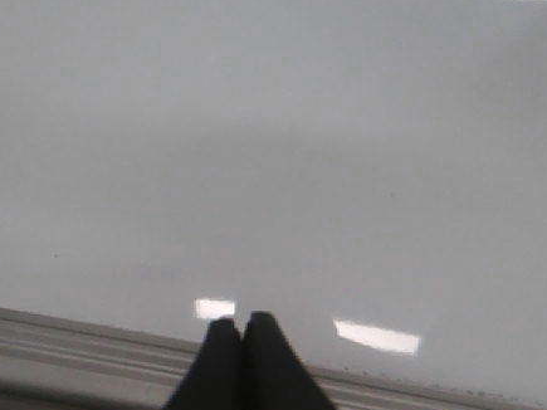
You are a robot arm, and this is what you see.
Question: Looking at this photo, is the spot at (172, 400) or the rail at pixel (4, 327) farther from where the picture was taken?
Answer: The rail at pixel (4, 327)

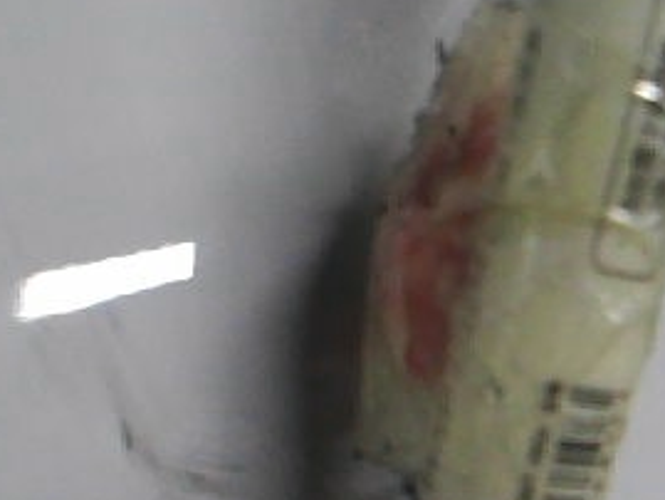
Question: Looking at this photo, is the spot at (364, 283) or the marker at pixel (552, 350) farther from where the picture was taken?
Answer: The spot at (364, 283)

